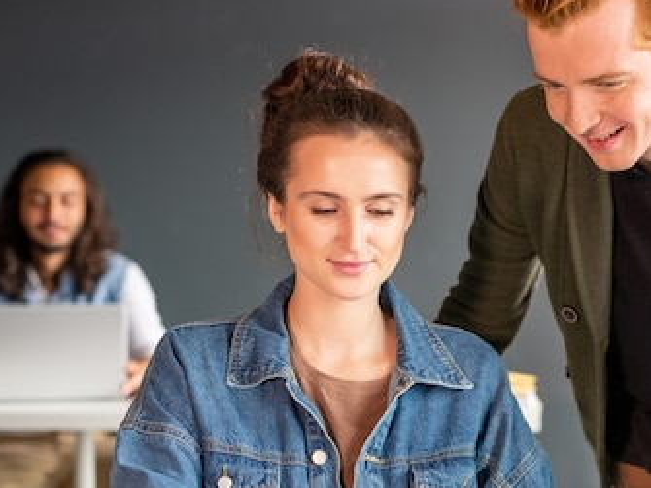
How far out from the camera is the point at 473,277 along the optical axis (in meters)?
1.98

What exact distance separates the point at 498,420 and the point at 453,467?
3.1 inches

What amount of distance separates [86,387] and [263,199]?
1.67 metres

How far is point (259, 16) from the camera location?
478 cm

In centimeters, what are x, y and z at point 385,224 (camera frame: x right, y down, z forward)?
(7, -2, 170)

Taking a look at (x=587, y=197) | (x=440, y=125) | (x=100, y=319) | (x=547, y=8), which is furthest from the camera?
(x=440, y=125)

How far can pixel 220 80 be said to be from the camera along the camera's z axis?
4803 mm

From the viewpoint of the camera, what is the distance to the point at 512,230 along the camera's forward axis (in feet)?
6.36

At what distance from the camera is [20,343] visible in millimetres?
3356

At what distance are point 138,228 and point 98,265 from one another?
70 centimetres

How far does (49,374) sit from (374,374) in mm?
1819

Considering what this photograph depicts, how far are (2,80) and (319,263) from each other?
3.36 m

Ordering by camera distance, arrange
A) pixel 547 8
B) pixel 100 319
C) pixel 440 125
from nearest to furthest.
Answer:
1. pixel 547 8
2. pixel 100 319
3. pixel 440 125

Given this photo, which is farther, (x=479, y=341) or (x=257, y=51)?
(x=257, y=51)

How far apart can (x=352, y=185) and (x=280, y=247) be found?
11.1 inches

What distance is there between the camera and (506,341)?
1.99 meters

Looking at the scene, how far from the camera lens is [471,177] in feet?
15.4

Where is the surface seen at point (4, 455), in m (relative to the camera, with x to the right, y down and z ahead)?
(-0.85, 0.57, 3.92)

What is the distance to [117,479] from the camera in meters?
1.54

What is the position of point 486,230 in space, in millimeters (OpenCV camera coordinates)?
(217, -18, 1960)

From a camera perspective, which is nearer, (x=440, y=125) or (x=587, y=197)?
(x=587, y=197)

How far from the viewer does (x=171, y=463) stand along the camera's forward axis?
155cm
